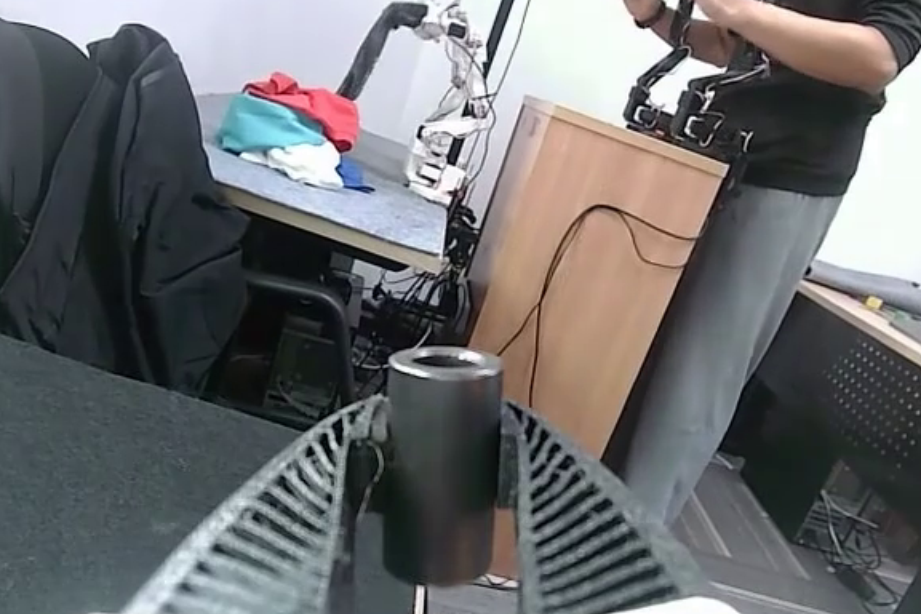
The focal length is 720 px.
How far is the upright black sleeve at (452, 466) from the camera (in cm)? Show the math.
True size ≈ 2.1 cm
Edges: (382, 460), (500, 471)
Size in pixels = √((500 − 382)² + (471 − 460)²) = 119 px
Depth = focal length × true size / size in pixels = 720 × 2.1 / 119 = 12.7 cm
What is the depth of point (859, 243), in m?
1.777
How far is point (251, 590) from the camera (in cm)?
8.7
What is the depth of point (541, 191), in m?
1.050
